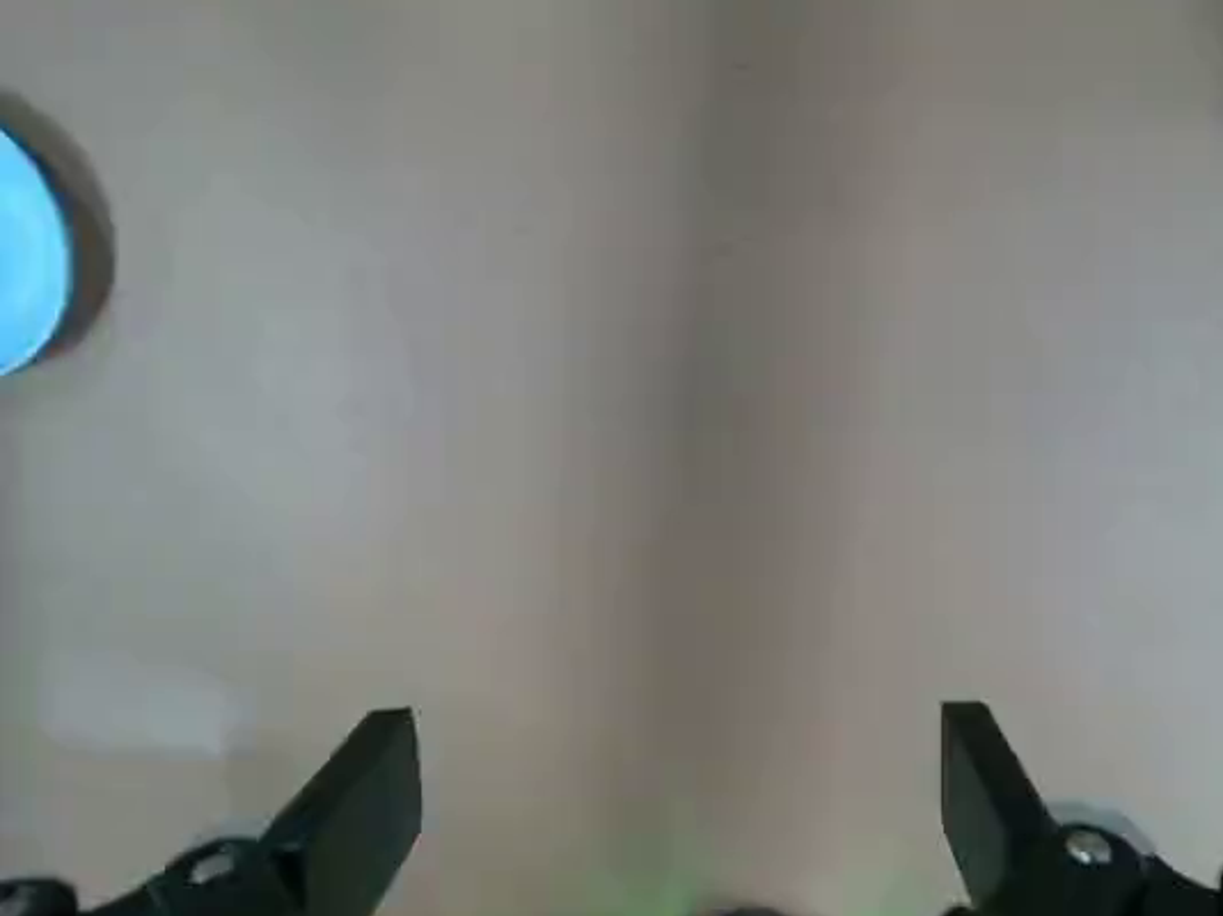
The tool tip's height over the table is 442 mm.
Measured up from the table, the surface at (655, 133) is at 0 mm.
